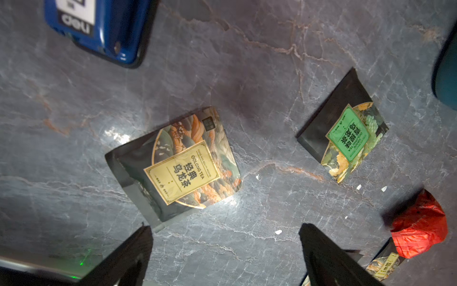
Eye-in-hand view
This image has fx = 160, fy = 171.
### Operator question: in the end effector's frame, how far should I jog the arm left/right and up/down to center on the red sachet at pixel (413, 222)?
right: 10 in; down: 4 in

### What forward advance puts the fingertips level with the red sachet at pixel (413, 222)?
3 in

